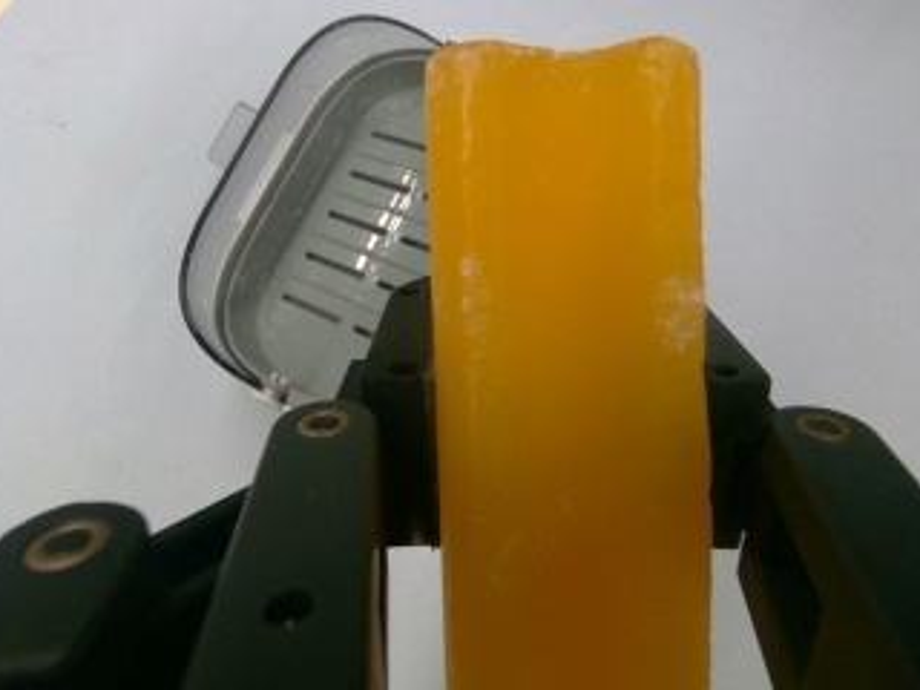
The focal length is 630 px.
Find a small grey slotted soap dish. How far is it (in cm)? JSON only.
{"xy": [306, 260], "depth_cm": 20.2}
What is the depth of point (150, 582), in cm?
6.2
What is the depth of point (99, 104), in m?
0.257
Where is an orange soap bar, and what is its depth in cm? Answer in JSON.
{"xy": [567, 375], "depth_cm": 7.7}
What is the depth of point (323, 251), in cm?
20.1
